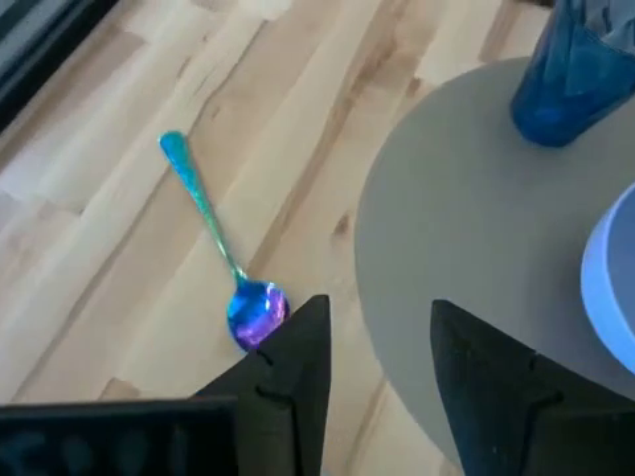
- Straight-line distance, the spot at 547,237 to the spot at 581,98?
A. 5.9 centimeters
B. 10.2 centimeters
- B. 10.2 centimeters
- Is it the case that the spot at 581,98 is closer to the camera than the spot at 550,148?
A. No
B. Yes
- B. Yes
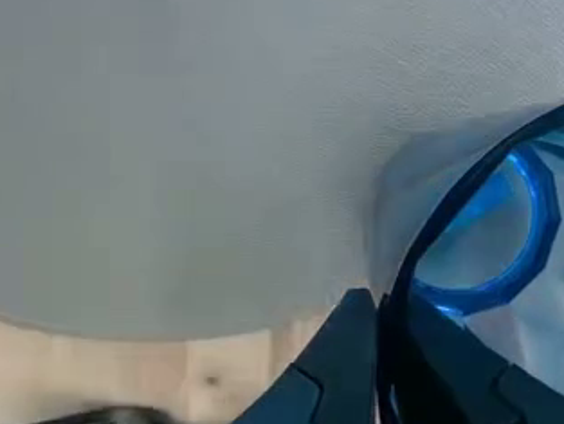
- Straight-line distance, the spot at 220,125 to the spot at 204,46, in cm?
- 2.9 centimeters
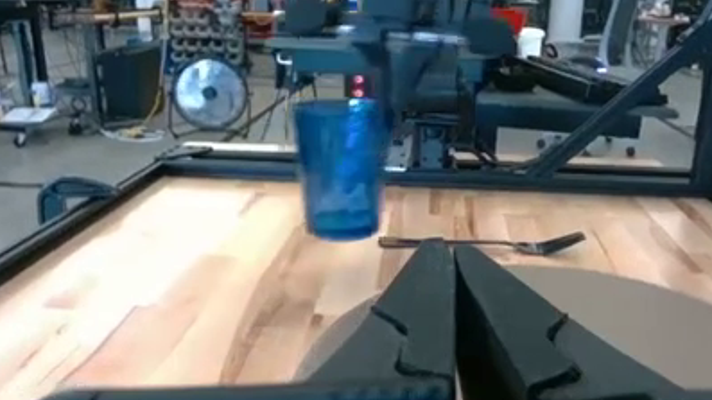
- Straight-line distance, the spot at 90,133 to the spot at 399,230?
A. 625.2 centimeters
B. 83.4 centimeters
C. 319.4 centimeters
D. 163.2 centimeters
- C. 319.4 centimeters
